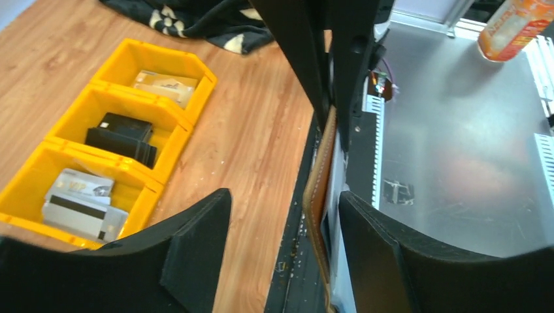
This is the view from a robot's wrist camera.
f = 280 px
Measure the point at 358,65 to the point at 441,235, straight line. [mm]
457
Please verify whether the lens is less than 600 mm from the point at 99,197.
yes
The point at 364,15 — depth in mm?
111
